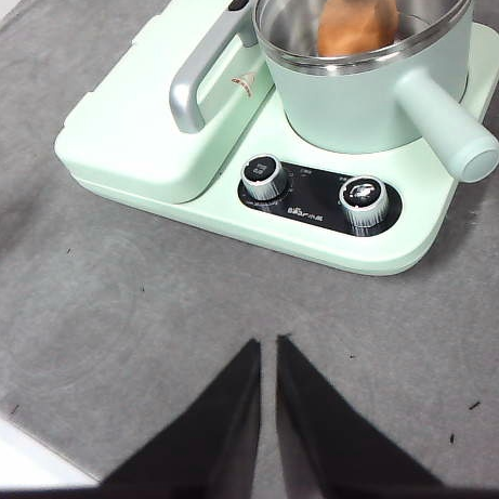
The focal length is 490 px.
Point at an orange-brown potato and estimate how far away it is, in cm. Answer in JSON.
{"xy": [356, 24], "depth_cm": 35.3}
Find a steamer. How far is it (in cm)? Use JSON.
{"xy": [365, 100], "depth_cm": 33.9}
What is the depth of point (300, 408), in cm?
8.6
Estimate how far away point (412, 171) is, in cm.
36.4
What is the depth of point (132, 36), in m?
0.702
